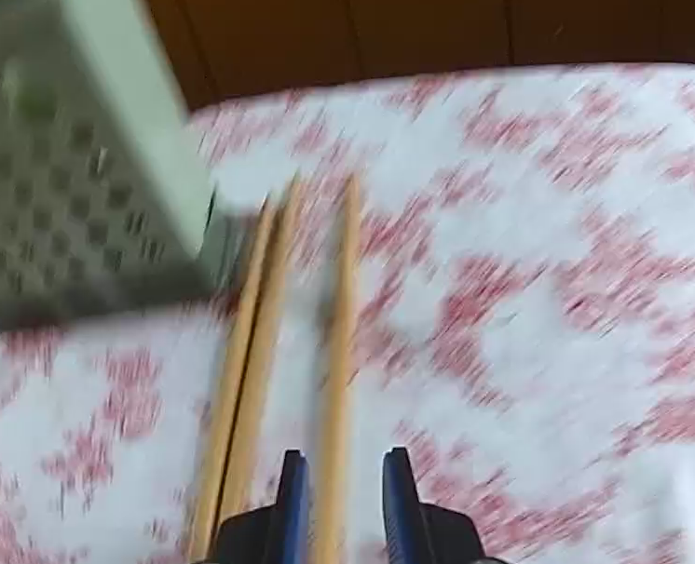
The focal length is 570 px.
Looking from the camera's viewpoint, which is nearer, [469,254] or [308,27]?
[469,254]

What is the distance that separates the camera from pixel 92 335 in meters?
0.23

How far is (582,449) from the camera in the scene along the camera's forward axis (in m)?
0.16

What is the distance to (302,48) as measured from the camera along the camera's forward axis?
1.31 m

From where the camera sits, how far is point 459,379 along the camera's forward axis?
0.601ft

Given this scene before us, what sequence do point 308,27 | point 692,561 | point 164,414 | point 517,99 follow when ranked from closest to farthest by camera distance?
point 692,561
point 164,414
point 517,99
point 308,27

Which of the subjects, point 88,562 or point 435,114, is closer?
point 88,562

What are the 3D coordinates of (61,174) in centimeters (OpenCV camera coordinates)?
(-9.9, -3.9, 17.9)

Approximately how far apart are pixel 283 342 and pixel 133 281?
6.9cm

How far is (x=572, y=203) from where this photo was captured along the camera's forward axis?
0.753 ft

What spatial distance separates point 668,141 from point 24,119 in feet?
0.91

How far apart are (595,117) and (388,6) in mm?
1108

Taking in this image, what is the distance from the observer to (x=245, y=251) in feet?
0.80

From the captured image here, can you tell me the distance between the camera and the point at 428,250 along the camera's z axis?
22.5cm

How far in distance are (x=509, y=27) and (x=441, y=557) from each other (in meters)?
1.40

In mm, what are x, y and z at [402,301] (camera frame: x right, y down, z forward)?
(20, 7, 210)

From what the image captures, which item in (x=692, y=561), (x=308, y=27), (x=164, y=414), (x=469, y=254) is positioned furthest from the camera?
(x=308, y=27)

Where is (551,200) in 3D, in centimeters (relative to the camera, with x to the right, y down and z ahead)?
(8.7, -3.6, 23.3)

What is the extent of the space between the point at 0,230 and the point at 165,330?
0.08m

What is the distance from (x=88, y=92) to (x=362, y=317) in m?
0.12

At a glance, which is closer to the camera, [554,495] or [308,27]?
[554,495]

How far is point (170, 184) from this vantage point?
196mm

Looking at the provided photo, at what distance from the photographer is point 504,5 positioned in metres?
1.21
